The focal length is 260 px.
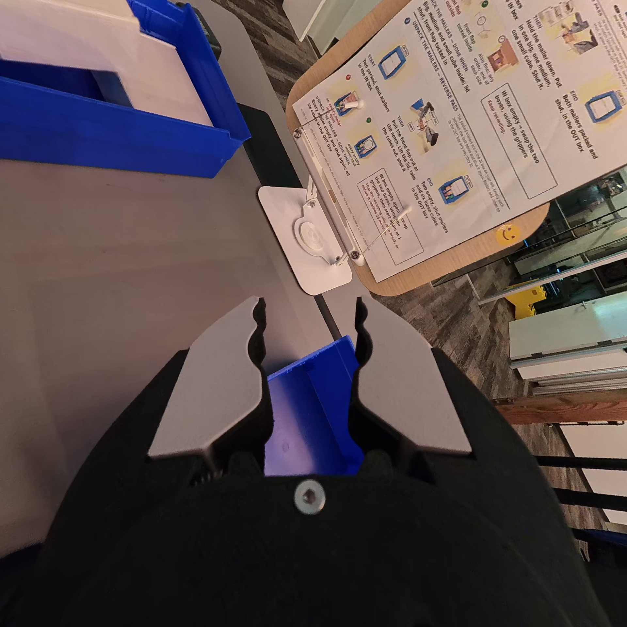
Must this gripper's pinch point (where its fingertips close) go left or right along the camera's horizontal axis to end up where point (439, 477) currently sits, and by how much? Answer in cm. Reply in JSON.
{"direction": "right", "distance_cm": 2.9}

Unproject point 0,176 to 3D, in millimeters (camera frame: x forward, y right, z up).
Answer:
(260, -310, 136)

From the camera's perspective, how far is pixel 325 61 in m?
0.36

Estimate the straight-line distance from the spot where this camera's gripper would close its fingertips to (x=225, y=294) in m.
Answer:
0.27

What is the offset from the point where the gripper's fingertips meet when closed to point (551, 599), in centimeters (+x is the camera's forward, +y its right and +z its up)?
(-10.5, 3.7, -5.0)

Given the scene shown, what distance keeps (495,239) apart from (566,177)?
86 mm

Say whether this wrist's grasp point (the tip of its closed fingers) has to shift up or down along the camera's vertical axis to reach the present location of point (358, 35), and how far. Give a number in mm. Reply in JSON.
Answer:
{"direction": "up", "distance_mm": 353}

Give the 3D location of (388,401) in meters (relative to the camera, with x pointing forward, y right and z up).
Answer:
(0.074, 0.021, -0.025)

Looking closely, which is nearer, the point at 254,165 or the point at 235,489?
the point at 235,489

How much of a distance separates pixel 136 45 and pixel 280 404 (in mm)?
424

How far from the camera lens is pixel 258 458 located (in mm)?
327

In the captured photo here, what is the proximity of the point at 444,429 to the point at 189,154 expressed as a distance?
42.5cm

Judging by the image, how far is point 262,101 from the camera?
22.98 inches

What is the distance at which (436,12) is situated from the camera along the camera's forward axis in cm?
30.3

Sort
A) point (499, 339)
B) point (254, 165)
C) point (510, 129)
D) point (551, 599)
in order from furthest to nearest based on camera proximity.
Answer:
point (499, 339), point (254, 165), point (510, 129), point (551, 599)

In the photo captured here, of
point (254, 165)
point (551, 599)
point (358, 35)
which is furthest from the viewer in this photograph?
point (254, 165)

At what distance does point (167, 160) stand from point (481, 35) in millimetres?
399

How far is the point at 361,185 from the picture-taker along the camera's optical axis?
36.5 cm

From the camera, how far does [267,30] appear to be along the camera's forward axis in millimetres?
2249

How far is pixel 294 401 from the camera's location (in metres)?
0.39

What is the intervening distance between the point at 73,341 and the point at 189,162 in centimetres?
27.1

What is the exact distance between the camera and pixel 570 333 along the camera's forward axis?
336.5cm

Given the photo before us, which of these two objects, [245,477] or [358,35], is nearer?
[245,477]

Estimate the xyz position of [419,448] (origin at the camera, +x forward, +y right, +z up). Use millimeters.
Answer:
(62, 25, -32)

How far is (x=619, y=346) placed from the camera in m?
2.84

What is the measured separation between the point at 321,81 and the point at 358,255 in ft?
0.81

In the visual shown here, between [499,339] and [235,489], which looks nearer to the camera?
[235,489]
